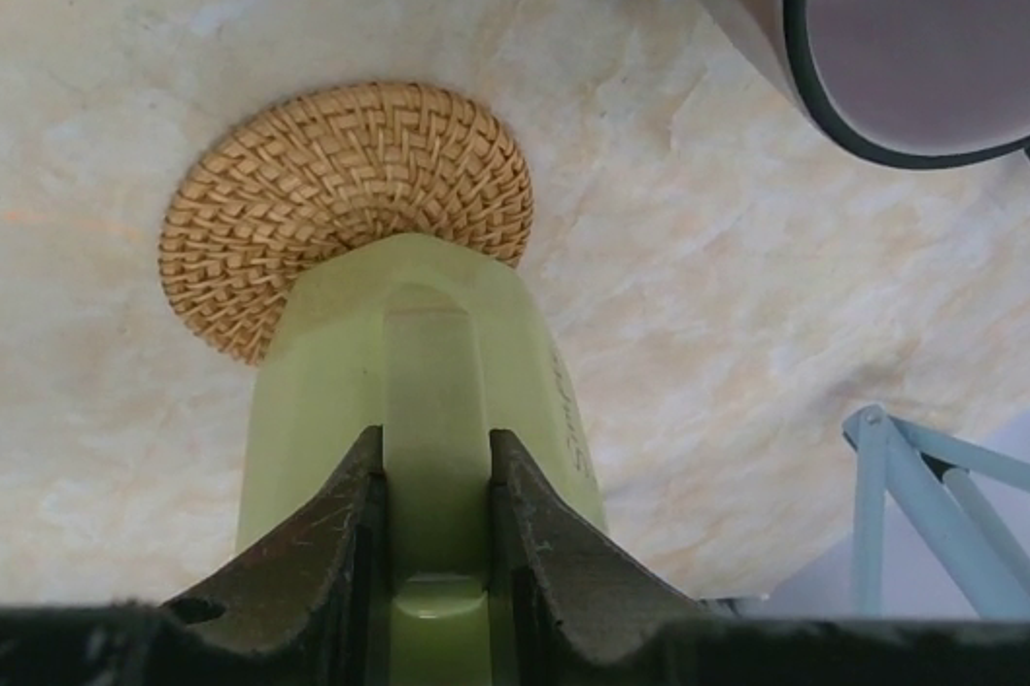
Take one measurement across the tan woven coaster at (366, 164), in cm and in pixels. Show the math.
Physical span ≈ 9.5 cm
Edge pixels: (160, 273), (511, 141)
Span in the image = √((511 - 160)² + (273 - 141)²) = 375 px
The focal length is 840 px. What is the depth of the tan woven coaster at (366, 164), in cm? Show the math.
Distance from the camera = focal length × physical span / span in the image = 840 × 9.5 / 375 = 21.3 cm
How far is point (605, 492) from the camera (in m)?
0.398
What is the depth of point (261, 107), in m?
0.190
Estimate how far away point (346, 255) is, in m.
0.219
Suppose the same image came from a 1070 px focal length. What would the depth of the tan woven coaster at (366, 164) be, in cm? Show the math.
Distance from the camera = focal length × physical span / span in the image = 1070 × 9.5 / 375 = 27.1 cm
